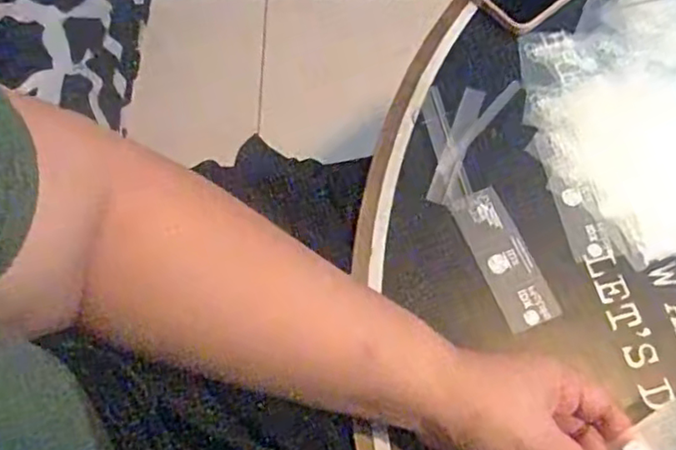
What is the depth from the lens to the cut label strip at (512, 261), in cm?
45.4
